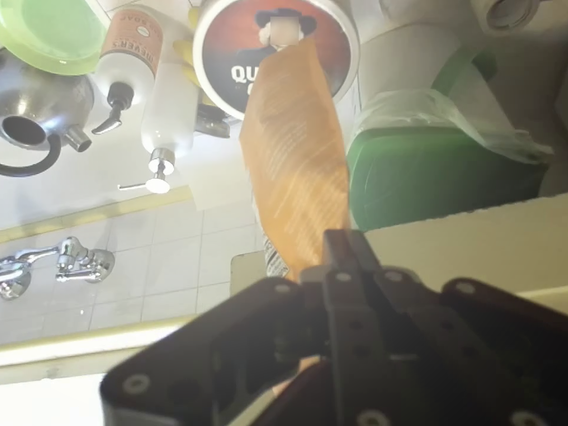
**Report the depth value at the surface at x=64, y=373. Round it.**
0.78 m

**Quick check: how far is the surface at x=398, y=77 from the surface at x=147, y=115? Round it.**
0.31 m

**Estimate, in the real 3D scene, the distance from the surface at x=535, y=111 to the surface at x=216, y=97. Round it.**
0.56 m

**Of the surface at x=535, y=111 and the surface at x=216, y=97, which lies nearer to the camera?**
the surface at x=216, y=97

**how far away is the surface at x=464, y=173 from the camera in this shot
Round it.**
0.46 m

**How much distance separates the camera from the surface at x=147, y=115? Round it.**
0.55 m

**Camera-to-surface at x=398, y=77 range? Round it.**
0.49 m

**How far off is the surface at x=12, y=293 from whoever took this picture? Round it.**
0.88 m

